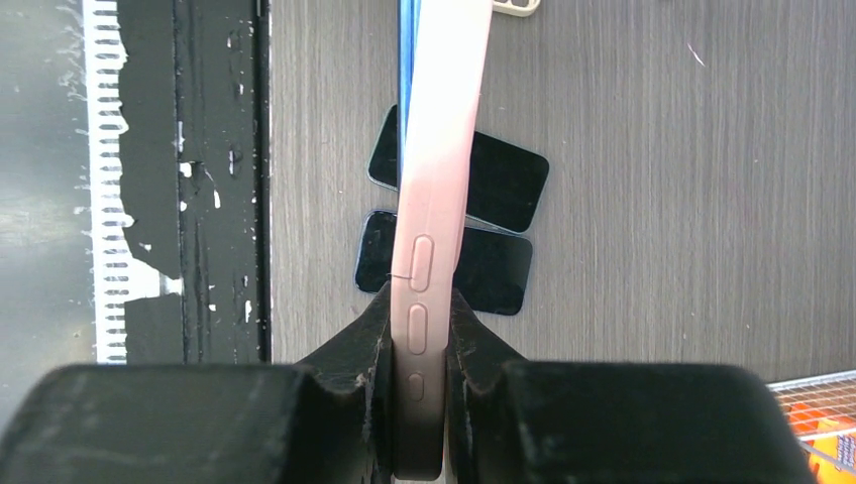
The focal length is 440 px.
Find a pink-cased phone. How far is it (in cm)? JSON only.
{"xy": [432, 111], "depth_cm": 7.7}
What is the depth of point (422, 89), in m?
0.075
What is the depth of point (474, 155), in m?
0.368
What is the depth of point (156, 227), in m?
0.350
